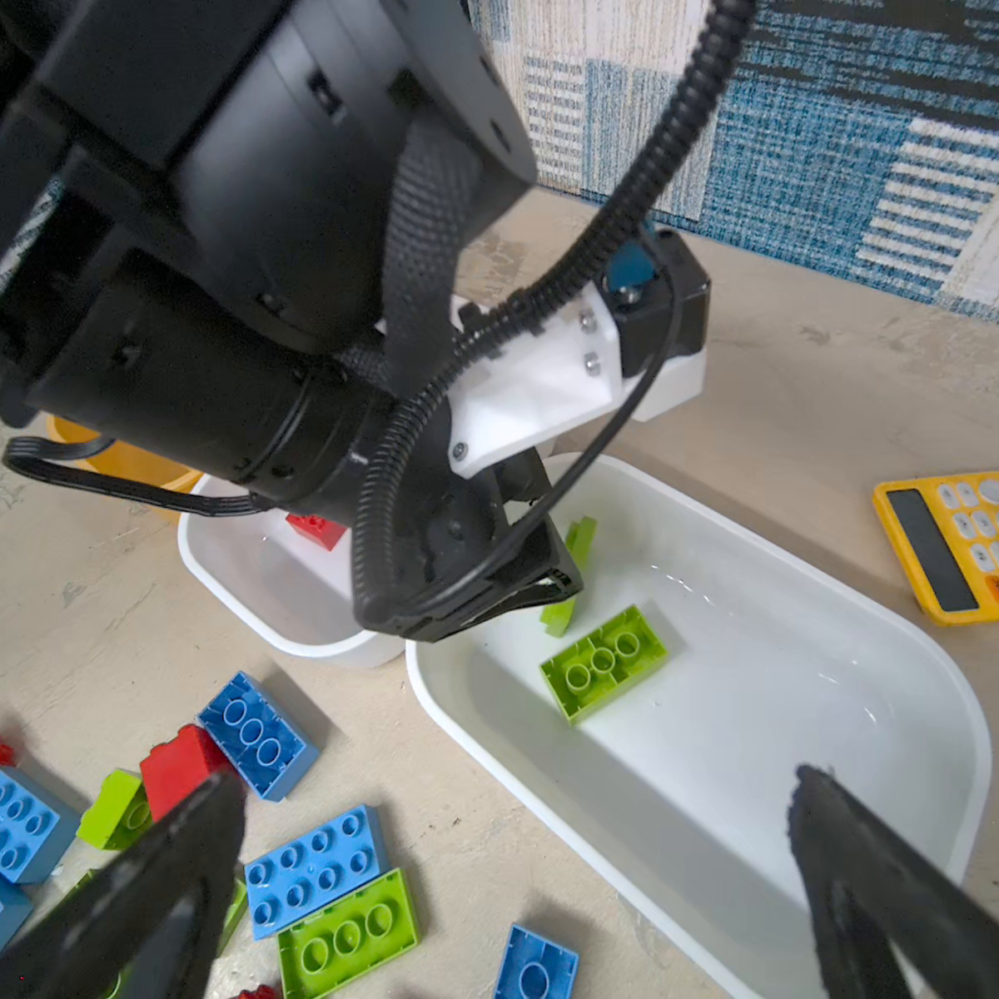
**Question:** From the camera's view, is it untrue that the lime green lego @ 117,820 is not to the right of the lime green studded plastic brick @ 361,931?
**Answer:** No

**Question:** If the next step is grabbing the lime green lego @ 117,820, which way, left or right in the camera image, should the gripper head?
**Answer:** Left

